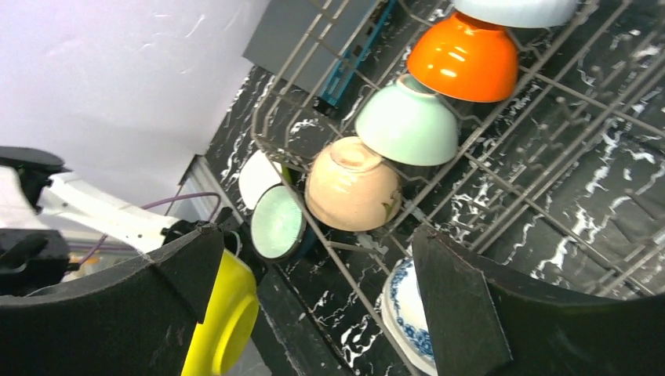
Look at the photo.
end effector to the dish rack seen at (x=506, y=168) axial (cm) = 18.7
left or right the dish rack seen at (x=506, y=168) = right
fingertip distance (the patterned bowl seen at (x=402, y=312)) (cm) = 16.0
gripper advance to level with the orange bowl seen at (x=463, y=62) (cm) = 22.1
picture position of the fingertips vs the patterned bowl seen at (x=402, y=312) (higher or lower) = higher
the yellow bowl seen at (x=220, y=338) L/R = left
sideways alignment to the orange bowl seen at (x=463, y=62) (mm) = 136 to the right
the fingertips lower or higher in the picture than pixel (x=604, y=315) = higher
